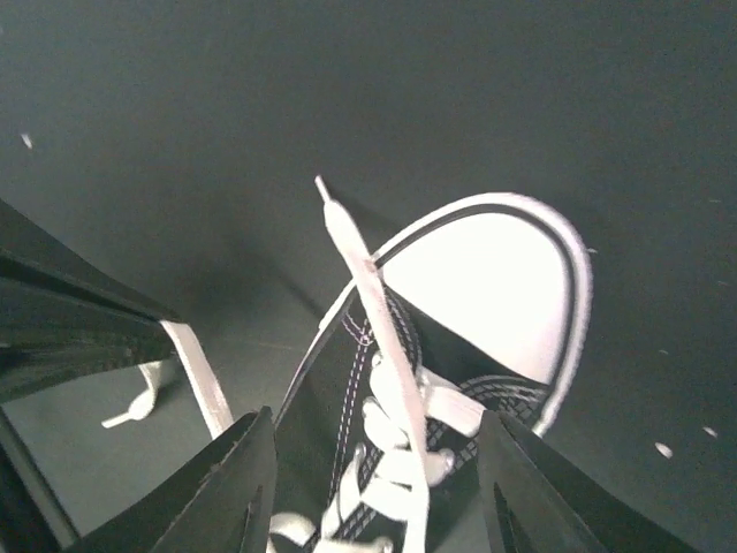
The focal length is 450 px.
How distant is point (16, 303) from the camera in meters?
0.132

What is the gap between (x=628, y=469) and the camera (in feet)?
0.557

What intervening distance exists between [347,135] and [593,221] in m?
0.119

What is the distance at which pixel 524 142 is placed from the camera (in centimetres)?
19.9

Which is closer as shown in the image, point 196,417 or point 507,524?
point 507,524

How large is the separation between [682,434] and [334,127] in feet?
0.648

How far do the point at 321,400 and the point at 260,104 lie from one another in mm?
157

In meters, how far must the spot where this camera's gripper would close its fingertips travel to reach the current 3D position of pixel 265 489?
0.025

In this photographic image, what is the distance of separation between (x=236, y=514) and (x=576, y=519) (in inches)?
1.97

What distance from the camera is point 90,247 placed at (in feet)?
0.826

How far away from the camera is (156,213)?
0.244m

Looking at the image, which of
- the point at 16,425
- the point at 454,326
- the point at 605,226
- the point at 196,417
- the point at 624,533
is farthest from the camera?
the point at 16,425

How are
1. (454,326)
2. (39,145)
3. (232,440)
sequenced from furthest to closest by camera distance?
1. (39,145)
2. (454,326)
3. (232,440)

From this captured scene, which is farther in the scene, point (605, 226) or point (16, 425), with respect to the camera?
point (16, 425)

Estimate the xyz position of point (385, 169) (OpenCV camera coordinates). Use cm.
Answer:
(1.0, -5.1, 21.3)

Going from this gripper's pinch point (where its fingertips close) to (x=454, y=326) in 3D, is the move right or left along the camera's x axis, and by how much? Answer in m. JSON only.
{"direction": "right", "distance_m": 0.028}

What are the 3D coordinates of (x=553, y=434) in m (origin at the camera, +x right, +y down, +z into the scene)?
(0.075, 0.062, 0.178)

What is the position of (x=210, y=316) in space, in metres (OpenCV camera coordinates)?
(-0.077, 0.019, 0.225)

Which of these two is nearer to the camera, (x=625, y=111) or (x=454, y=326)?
(x=454, y=326)

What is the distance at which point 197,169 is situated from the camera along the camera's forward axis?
0.790 feet

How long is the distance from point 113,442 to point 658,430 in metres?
0.249

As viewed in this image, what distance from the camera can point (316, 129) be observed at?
22.6 centimetres

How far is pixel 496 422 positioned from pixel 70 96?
312mm

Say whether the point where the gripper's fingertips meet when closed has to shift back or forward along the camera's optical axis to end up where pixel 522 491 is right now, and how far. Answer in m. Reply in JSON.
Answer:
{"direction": "back", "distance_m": 0.028}

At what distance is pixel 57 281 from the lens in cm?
14.6

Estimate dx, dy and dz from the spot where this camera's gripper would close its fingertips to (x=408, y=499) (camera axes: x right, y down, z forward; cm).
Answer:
(1.1, 3.4, 4.2)

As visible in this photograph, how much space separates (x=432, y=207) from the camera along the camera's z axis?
20.5cm
